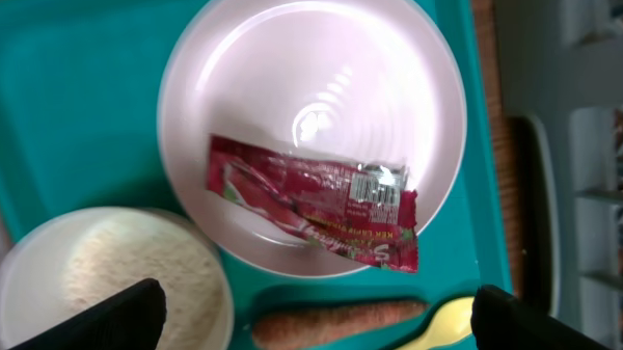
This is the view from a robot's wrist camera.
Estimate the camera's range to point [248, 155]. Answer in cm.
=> 22 centimeters
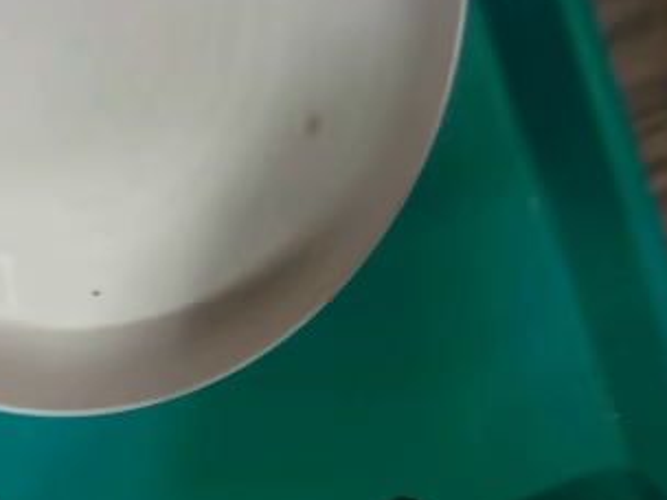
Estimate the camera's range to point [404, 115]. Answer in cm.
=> 16 centimeters
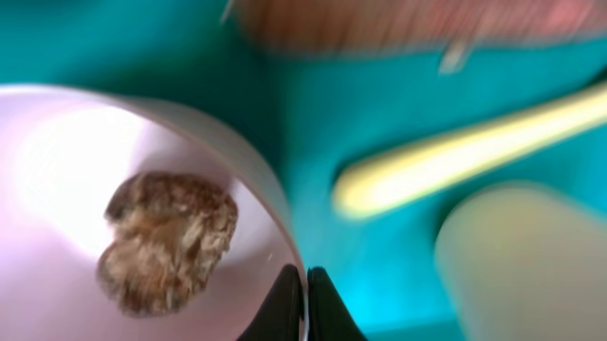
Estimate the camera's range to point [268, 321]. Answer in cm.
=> 6 centimeters
